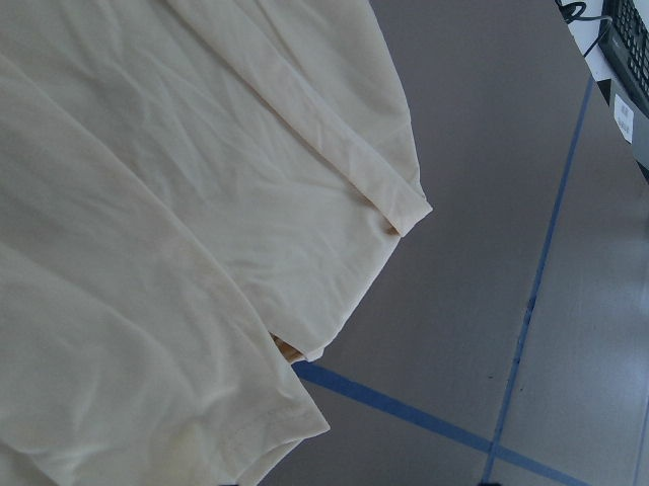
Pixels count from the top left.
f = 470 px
Query: Can you see whether the surface at (250, 407) or the surface at (18, 63) is farther from the camera?
Result: surface at (250, 407)
Query: The surface at (551, 393) is how far from the camera in centimetres? Digits only.
Result: 45.5
Query: Camera-to-surface at (300, 198) range in centimetres? Digits only.
Result: 24.3
Query: Quick one: depth of the surface at (313, 218) in centimetres? Digits only.
Result: 24.7
Query: the depth at the surface at (323, 92) in centimetres? Digits only.
Result: 25.6
Query: What is the depth value of the surface at (299, 333) in centimetres? Digits only.
Result: 22.4
Query: Let me check the distance from the surface at (250, 407) to the surface at (300, 198). Use centimetres. Digits only.
Result: 10.5
Query: what is distance between the surface at (18, 63) and the surface at (551, 393)
Use centimetres. Digits only.
Result: 48.3
